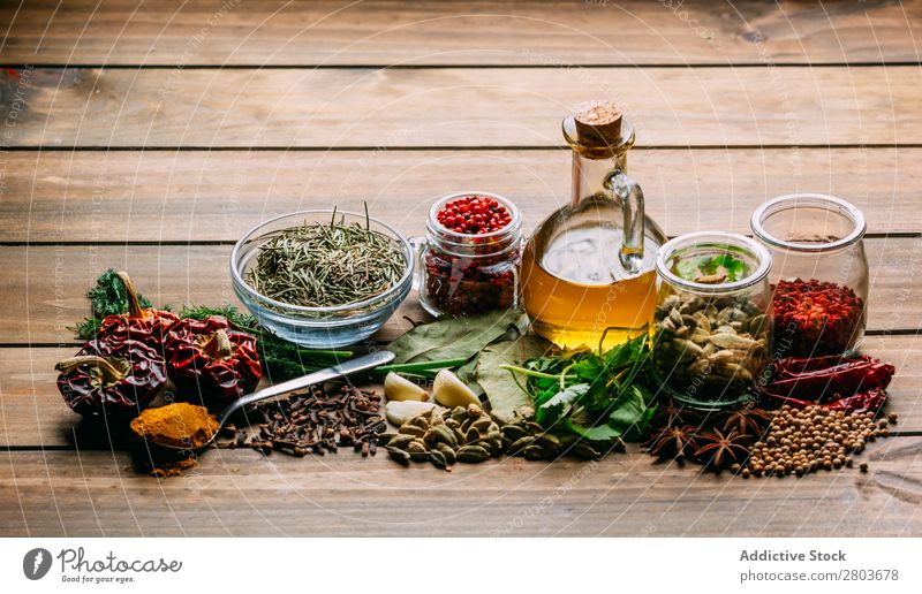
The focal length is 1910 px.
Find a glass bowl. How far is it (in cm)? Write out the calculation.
Position in the image: (318, 318)
Endpoints: (231, 269), (399, 304)
Span in pixels = sqrt((399 - 231)^2 + (304 - 269)^2) = 172 px
Real span ≈ 11.0 cm
Depth = focal length * real span / span in pixels = 1910 * 11.0 / 172 = 122.2 cm
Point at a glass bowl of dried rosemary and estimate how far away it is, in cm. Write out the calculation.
Position in the image: (323, 275)
Endpoints: (231, 275), (410, 275)
Span in pixels = 410 - 231 = 179 px
Real span ≈ 11.7 cm
Depth = focal length * real span / span in pixels = 1910 * 11.7 / 179 = 124.8 cm
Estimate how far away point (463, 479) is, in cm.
114.2
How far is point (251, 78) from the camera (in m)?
1.537
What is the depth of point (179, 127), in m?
1.474
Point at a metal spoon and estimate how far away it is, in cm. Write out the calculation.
Position in the image: (293, 386)
Endpoints: (152, 443), (390, 351)
Span in pixels = sqrt((390 - 152)^2 + (443 - 351)^2) = 255 px
Real span ≈ 16.2 cm
Depth = focal length * real span / span in pixels = 1910 * 16.2 / 255 = 121.3 cm
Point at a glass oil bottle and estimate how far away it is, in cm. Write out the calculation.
Position in the image: (595, 243)
Endpoints: (586, 344), (606, 103)
Span in pixels = sqrt((606 - 586)^2 + (344 - 103)^2) = 242 px
Real span ≈ 15.3 cm
Depth = focal length * real span / span in pixels = 1910 * 15.3 / 242 = 120.8 cm
